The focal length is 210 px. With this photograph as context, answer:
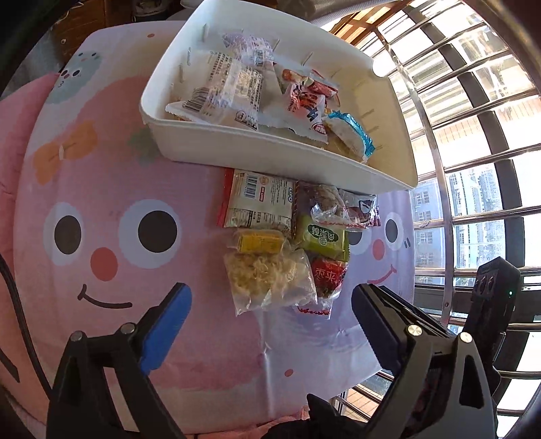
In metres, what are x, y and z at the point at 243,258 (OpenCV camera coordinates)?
(-0.024, 0.027, 0.191)

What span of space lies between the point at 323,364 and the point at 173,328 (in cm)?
25.1

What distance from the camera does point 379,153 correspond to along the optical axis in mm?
280

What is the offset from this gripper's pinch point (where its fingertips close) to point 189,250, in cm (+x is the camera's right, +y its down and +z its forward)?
(-7.9, -1.3, 6.6)

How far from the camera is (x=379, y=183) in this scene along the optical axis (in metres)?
0.221

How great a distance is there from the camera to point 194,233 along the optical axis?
0.200 metres

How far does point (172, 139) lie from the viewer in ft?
0.468

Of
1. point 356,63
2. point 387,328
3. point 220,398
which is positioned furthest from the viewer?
point 356,63

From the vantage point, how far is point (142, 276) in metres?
0.176

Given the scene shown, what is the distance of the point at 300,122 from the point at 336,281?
188 mm

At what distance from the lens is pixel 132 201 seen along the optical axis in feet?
0.580

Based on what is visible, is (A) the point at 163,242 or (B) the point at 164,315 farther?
(A) the point at 163,242

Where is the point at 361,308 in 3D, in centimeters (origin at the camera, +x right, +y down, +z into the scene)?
(4.7, 4.0, 9.3)

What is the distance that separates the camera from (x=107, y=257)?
16.2 centimetres

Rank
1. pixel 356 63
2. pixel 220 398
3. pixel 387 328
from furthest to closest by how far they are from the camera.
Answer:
pixel 356 63 > pixel 220 398 > pixel 387 328

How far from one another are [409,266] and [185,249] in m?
0.392

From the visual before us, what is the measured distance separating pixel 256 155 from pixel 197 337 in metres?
0.192

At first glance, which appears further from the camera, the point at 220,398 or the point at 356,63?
the point at 356,63

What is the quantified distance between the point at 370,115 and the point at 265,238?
0.289 m

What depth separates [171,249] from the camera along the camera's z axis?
0.190 m

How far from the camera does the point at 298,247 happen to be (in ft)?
0.720

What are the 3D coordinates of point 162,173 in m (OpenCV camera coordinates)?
(-0.110, -0.058, 0.191)

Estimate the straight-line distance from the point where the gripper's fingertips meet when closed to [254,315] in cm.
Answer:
10.6

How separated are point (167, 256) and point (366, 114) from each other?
1.224 ft

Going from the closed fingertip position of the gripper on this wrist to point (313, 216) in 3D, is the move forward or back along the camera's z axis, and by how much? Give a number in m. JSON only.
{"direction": "forward", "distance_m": 0.071}

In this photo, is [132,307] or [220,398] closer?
[132,307]

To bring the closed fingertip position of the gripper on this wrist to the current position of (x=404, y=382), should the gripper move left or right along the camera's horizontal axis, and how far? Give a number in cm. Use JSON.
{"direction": "right", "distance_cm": 4.2}
